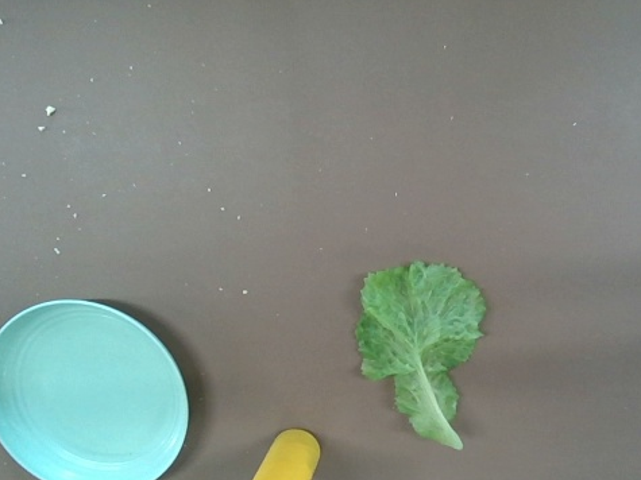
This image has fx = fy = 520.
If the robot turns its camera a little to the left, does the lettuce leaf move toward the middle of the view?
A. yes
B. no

B

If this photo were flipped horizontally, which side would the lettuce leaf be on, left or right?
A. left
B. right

A

